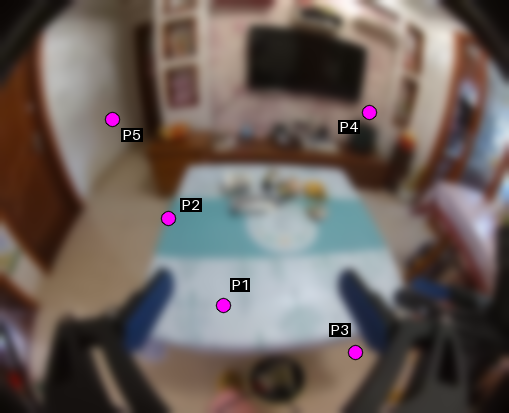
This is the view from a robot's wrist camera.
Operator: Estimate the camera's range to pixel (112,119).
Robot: 188.5 centimeters
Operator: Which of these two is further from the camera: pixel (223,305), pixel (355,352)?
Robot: Pixel (355,352)
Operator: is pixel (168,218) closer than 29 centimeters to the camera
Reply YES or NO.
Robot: NO
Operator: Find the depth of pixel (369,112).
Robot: 158.3 centimeters
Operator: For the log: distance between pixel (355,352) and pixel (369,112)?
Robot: 211.6 centimeters
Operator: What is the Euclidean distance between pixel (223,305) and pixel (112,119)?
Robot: 281.0 centimeters
